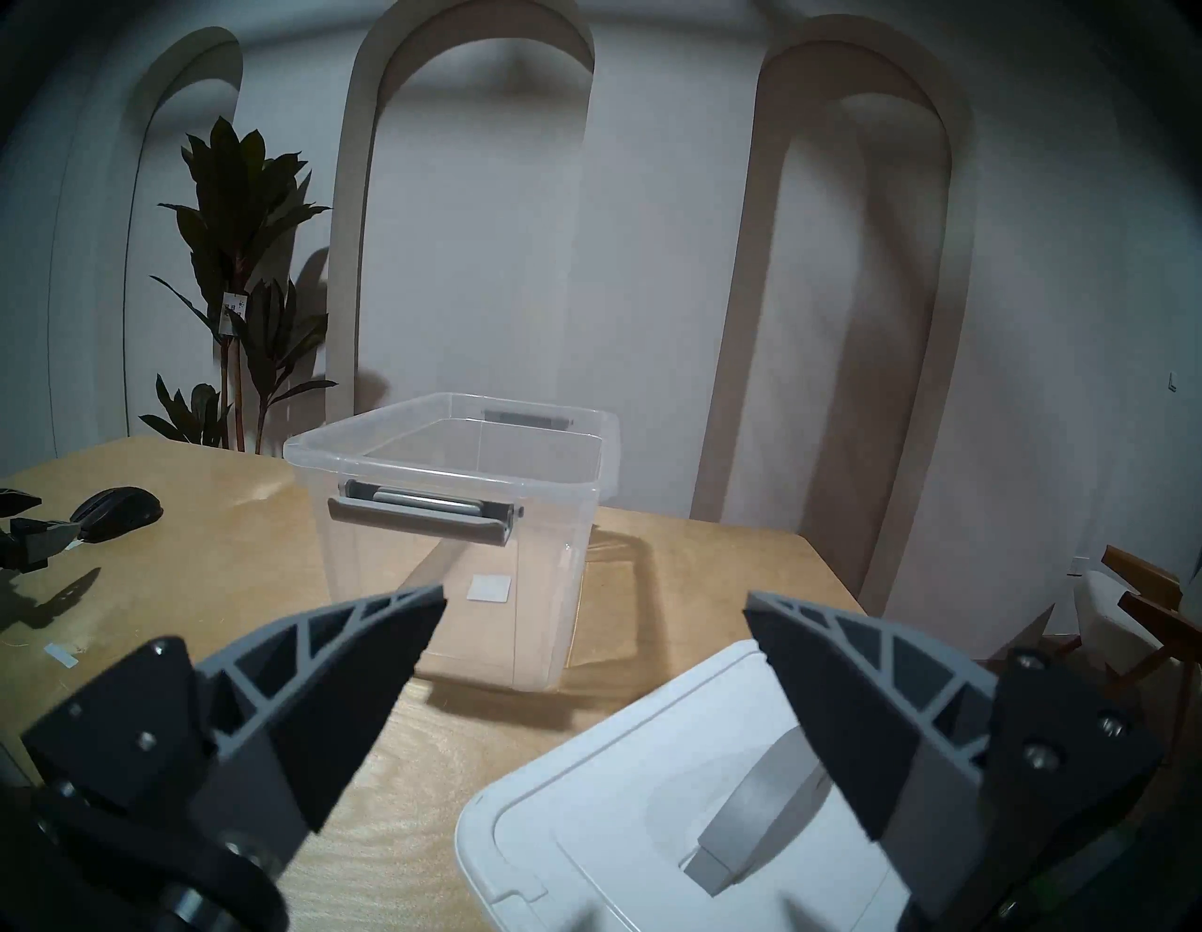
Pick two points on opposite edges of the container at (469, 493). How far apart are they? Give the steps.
True span ≈ 16.5 cm
Edge pixels: (315, 520), (584, 553)
Apparent span = √((584 − 315)² + (553 − 520)²) = 271 px
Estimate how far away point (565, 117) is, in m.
1.44
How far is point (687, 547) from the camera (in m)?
0.58
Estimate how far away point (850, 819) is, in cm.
22.0
